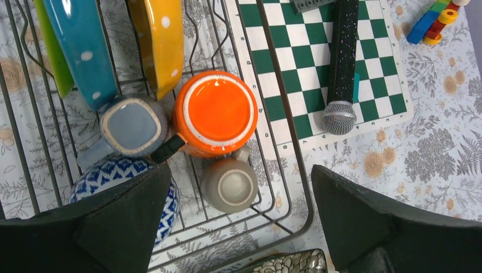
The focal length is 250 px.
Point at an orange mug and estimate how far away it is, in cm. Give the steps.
Pixel: (215, 111)
Edges: (173, 109), (246, 141)
Size in pixels = √((246 − 173)² + (141 − 109)²) = 80 px
Actual size ≈ 7.7 cm
Distance = focal length × actual size / size in pixels = 250 × 7.7 / 80 = 24.1 cm
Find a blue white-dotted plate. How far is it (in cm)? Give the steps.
Pixel: (73, 15)
Edges: (64, 56), (106, 44)
Size in pixels = √((106 − 64)² + (56 − 44)²) = 44 px
Actual size ≈ 2.7 cm
Distance = focal length × actual size / size in pixels = 250 × 2.7 / 44 = 15.3 cm
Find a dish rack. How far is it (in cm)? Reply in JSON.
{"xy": [216, 240], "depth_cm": 33.3}
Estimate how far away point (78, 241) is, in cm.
6.8
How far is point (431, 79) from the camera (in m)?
0.501
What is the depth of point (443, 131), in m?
0.501
